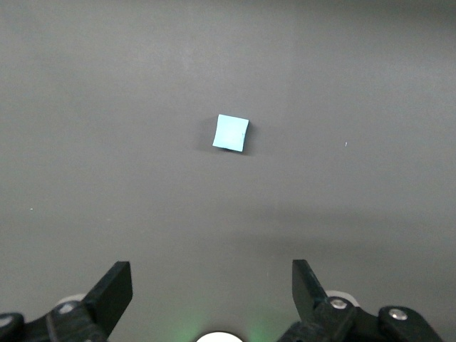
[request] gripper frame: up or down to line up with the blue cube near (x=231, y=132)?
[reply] up
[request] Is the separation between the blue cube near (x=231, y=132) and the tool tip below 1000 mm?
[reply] yes
